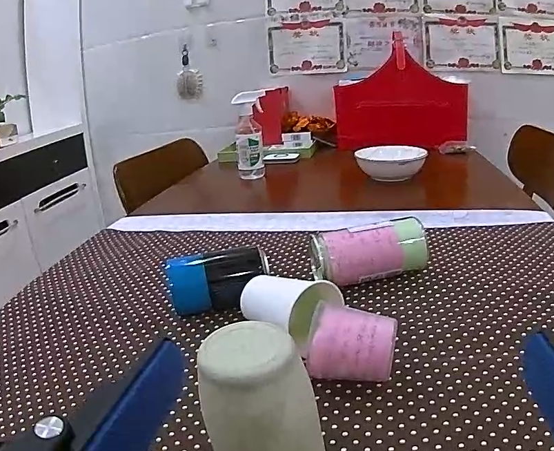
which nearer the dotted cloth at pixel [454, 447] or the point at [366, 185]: dotted cloth at pixel [454, 447]
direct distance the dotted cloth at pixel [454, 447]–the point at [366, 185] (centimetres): 70.5
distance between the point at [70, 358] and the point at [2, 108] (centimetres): 145.1
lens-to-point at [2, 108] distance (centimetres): 140.1
